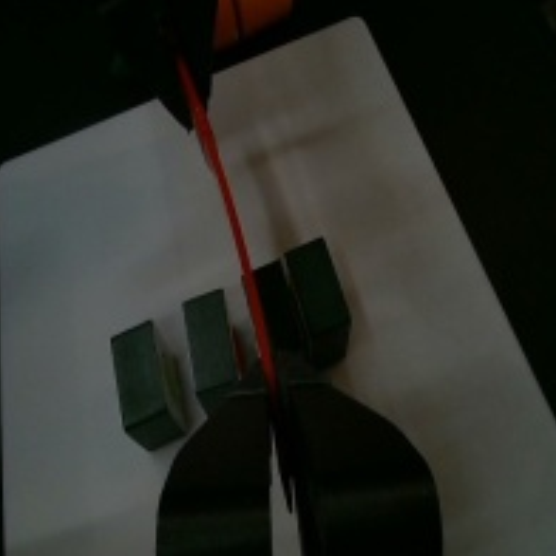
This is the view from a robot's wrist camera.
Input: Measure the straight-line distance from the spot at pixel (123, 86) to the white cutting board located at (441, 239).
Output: 21.0 centimeters
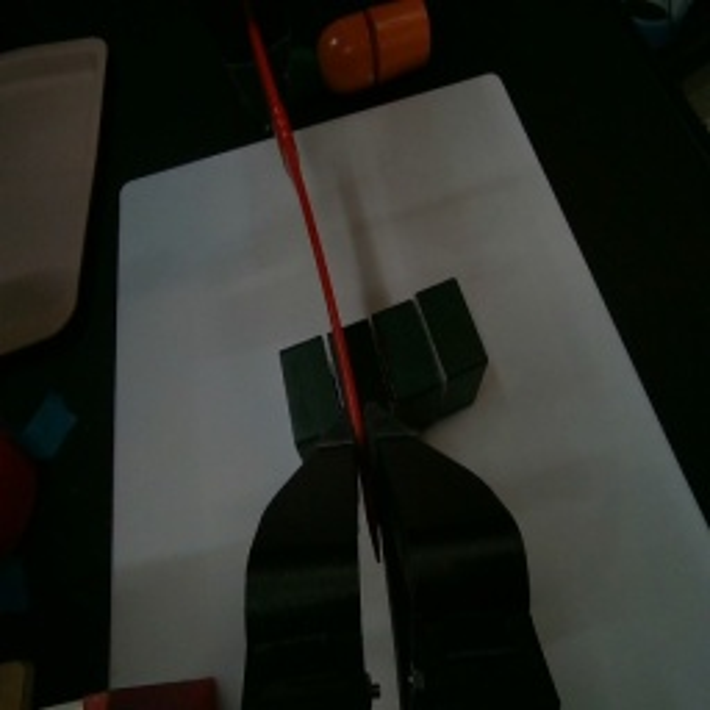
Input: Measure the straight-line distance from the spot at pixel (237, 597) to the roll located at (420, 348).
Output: 10.6 centimeters
